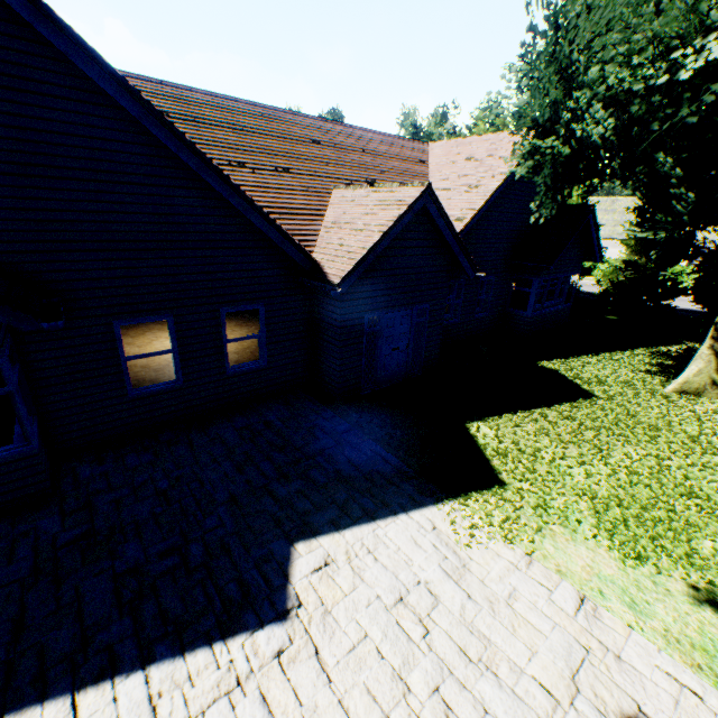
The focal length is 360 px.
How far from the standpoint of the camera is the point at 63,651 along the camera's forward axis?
3975 mm

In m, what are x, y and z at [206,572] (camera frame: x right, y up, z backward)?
(-2.08, -2.92, -4.90)

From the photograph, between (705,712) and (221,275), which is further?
(221,275)

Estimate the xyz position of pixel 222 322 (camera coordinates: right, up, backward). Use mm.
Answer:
(-3058, 818, -8055)

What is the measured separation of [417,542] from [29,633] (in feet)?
16.1

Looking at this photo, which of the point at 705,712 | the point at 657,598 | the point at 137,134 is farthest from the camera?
the point at 137,134

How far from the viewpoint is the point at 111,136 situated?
19.5ft

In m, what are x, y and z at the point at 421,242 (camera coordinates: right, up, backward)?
(1.68, 3.13, -9.66)

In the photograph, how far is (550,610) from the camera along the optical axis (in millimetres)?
4621

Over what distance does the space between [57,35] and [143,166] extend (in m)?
1.78

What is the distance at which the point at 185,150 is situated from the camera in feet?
20.7

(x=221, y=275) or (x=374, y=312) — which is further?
(x=374, y=312)

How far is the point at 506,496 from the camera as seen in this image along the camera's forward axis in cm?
652

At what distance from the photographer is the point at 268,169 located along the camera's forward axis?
1005 cm

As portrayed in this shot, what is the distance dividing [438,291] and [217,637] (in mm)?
9353

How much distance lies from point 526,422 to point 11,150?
431 inches

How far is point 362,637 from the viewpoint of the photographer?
4.23 meters

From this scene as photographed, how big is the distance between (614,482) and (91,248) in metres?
10.5

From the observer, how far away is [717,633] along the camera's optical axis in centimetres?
445

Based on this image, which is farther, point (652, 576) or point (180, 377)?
point (180, 377)

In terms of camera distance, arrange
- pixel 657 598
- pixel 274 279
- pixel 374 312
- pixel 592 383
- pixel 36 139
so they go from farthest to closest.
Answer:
pixel 592 383
pixel 374 312
pixel 274 279
pixel 36 139
pixel 657 598

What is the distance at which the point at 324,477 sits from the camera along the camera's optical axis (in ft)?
22.2

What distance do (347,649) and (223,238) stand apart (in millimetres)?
7317
